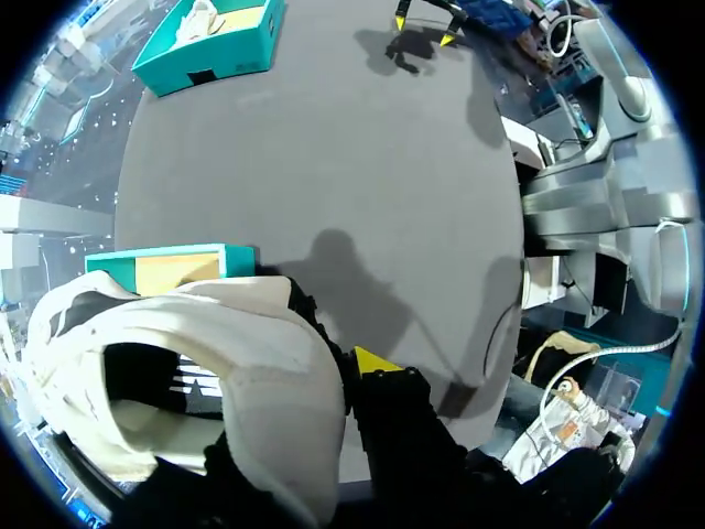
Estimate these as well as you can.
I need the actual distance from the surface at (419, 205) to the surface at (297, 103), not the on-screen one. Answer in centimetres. I'd say 31.5 cm.
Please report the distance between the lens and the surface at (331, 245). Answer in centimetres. 39.8 cm.
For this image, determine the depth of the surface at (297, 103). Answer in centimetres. Roughly 37.6 cm.
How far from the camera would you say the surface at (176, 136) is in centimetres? It's about 34.0 cm away.
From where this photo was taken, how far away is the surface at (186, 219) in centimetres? It's about 35.7 cm away.
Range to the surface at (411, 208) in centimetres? The camera is 41.6 cm from the surface at (411, 208).
